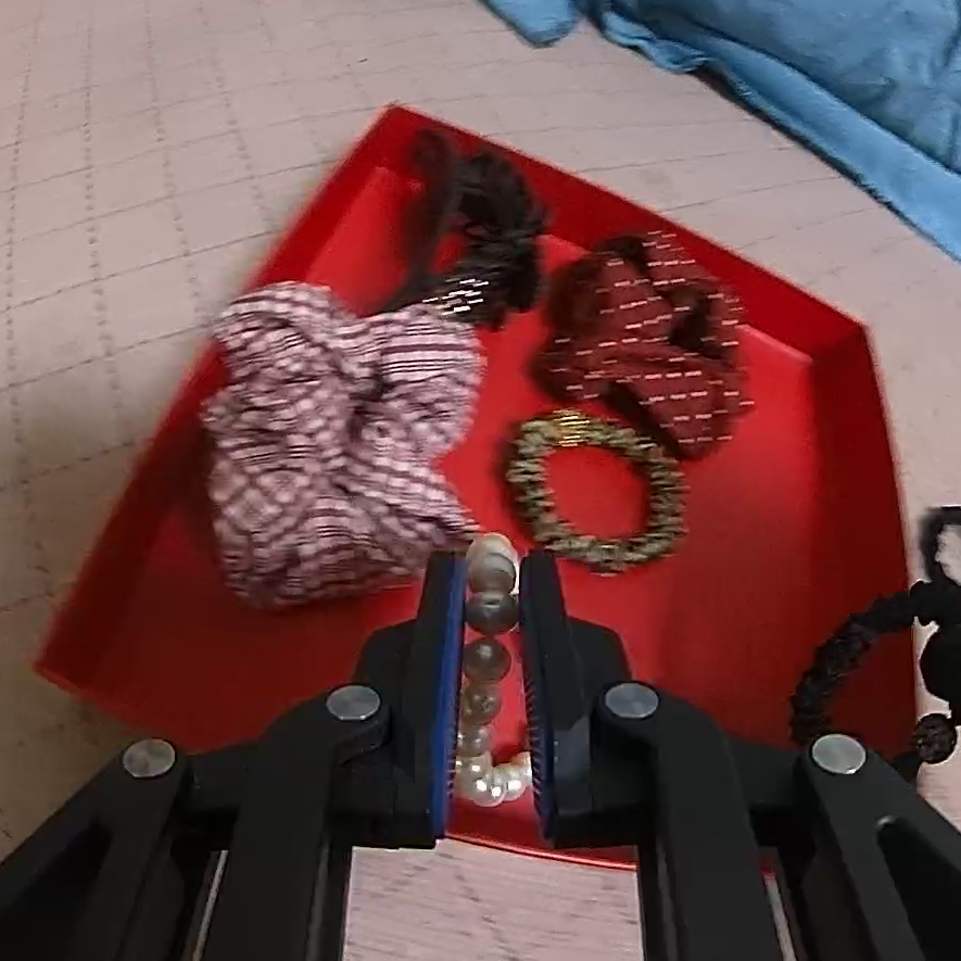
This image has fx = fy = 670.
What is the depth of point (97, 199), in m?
0.22
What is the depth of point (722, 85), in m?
0.47
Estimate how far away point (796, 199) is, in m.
0.39
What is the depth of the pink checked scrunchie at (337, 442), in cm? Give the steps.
True span: about 7.6 cm
Edges: (332, 596), (345, 306)
Span in the image = sqrt((345 - 332)^2 + (596 - 306)^2) = 290 px
Distance from the camera = focal length * true span / span in the image = 670 * 7.6 / 290 = 17.6 cm
